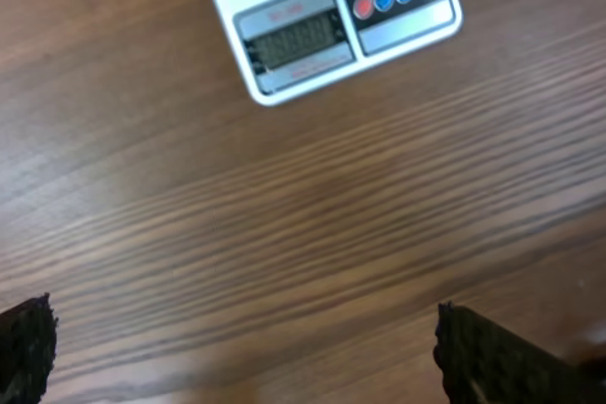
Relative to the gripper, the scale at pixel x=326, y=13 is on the right.
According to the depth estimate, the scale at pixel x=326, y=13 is 27 centimeters from the camera.
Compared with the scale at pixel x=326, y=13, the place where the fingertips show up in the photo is lower.
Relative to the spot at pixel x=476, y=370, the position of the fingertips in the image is higher.
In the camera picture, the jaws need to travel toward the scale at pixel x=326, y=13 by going up.
